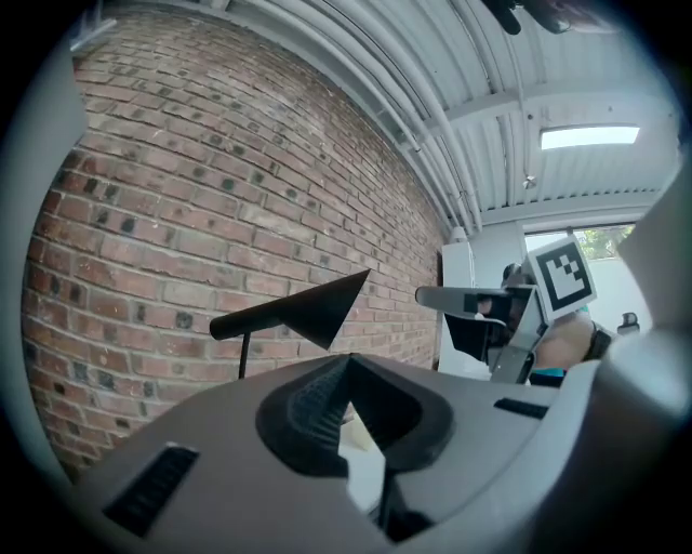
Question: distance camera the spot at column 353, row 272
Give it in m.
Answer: Around 0.646 meters

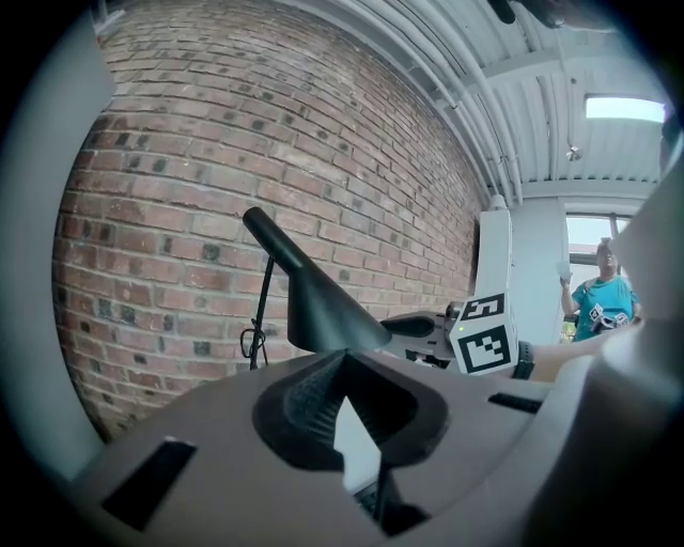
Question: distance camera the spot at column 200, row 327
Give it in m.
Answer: Around 0.293 meters

